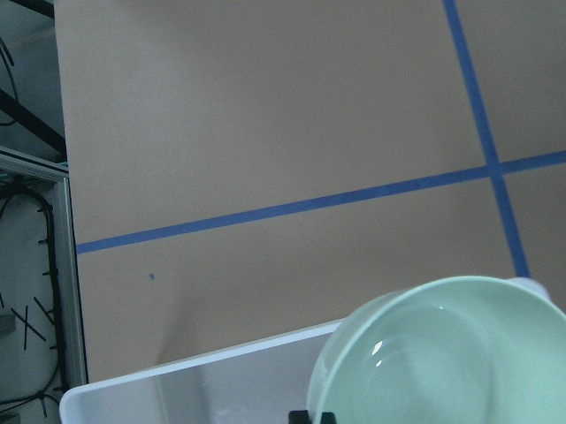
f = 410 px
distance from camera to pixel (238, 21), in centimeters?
38.5

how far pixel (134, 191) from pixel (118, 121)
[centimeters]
7.3

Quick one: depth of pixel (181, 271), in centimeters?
37.4

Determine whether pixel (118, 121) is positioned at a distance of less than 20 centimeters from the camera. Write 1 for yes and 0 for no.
0

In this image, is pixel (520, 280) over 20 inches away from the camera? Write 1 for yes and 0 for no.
0

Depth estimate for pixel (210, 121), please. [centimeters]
38.1

